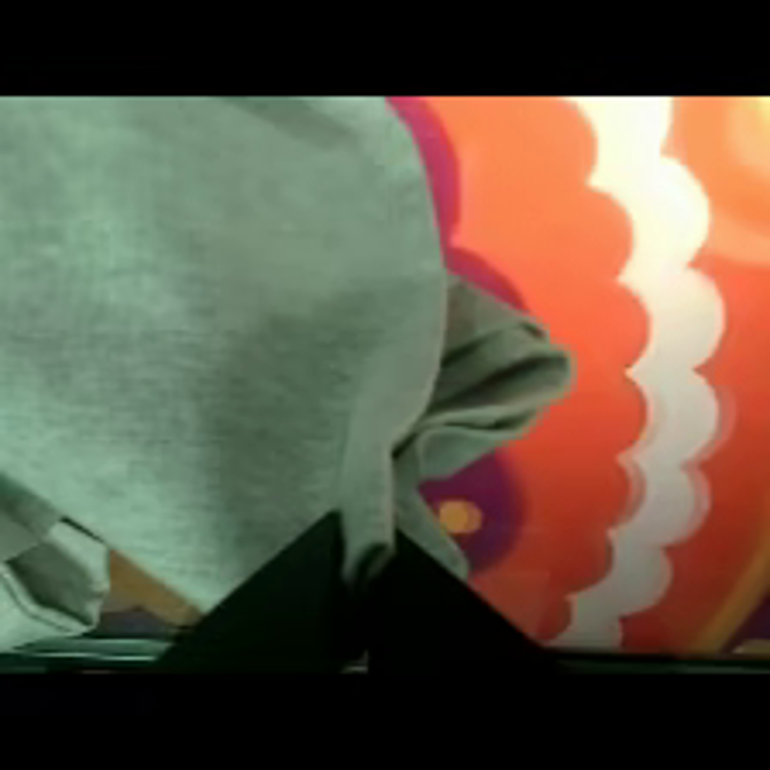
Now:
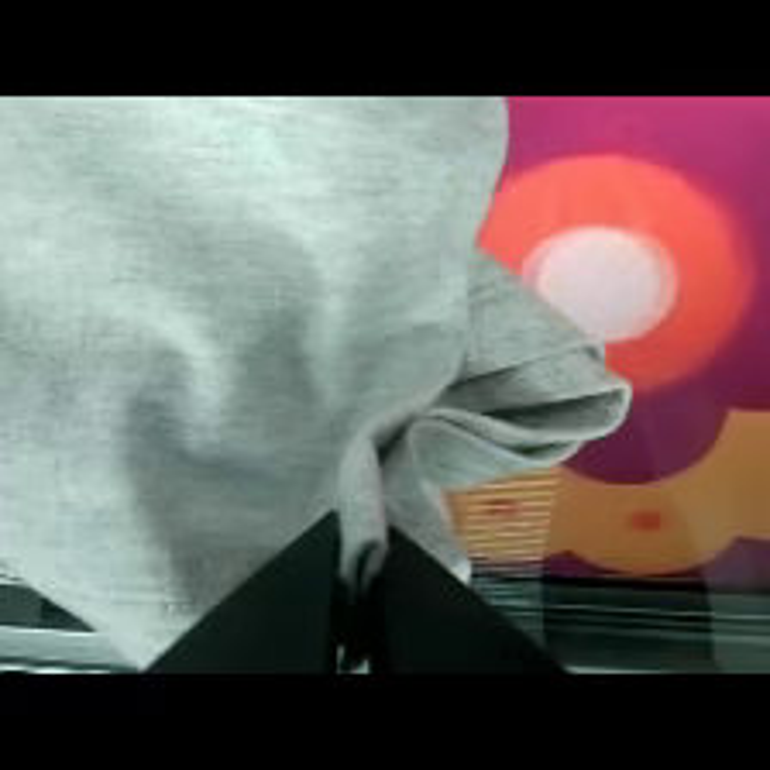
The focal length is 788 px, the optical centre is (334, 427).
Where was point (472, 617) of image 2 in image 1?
on the gripper
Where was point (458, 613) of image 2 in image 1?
on the gripper
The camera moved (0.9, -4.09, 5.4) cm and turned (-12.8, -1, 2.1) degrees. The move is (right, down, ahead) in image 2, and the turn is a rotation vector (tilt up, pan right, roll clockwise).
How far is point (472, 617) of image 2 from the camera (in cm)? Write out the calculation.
Match in image 1: it moves with the camera, so can't triangulate
Depth by eye ≈ 11.5 cm
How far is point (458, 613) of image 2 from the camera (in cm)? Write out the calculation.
Match in image 1: it moves with the camera, so can't triangulate
Depth by eye ≈ 11.5 cm
